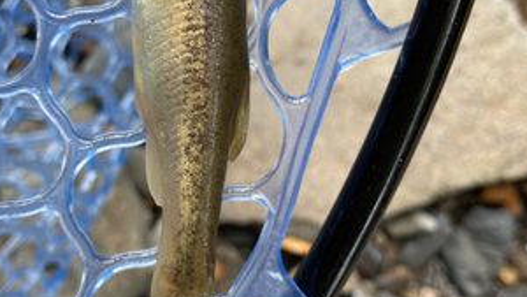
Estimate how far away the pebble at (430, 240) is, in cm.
34.9
